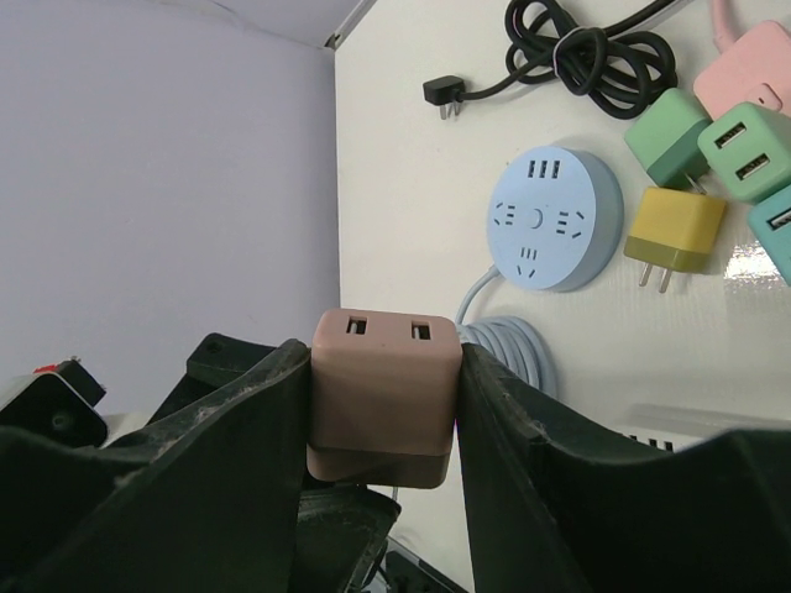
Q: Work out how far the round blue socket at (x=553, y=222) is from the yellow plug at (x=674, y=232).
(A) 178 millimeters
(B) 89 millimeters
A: (B) 89 millimeters
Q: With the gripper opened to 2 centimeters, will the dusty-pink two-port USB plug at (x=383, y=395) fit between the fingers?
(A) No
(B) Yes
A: (A) No
